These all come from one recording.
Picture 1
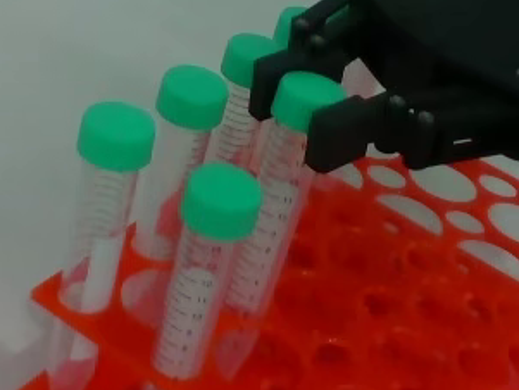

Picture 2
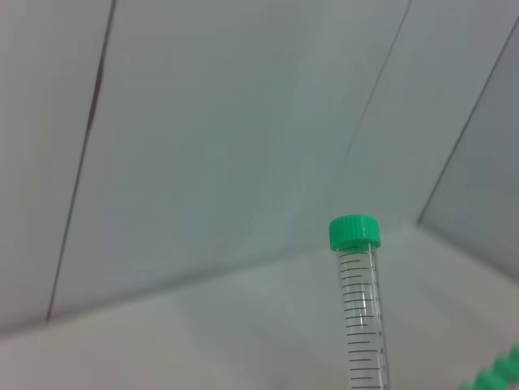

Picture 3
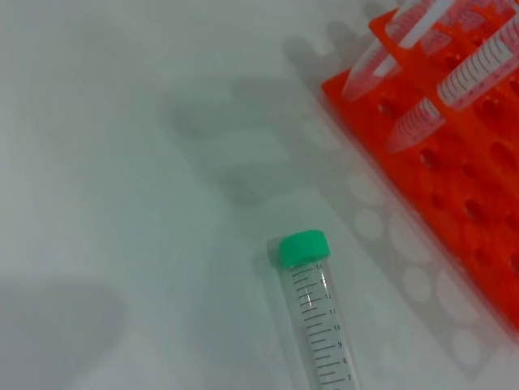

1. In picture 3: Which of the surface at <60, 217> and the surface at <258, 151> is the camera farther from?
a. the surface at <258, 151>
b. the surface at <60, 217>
a
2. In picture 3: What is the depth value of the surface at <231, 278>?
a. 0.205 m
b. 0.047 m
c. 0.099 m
a
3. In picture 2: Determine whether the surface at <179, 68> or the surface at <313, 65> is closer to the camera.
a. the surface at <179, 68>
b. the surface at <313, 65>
a
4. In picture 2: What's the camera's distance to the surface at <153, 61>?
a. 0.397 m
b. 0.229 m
a
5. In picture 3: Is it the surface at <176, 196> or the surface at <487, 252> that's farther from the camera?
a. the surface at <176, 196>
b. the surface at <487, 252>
b
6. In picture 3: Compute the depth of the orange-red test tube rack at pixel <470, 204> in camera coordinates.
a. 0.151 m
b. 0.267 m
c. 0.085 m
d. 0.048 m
b
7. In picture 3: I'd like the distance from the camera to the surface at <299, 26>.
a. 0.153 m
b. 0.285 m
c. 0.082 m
b
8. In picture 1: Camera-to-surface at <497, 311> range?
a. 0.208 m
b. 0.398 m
b
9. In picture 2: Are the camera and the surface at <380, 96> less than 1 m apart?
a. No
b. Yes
b
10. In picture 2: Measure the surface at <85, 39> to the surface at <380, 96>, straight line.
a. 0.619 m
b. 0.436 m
b
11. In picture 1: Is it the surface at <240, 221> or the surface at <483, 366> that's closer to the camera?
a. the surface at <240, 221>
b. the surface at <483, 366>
a
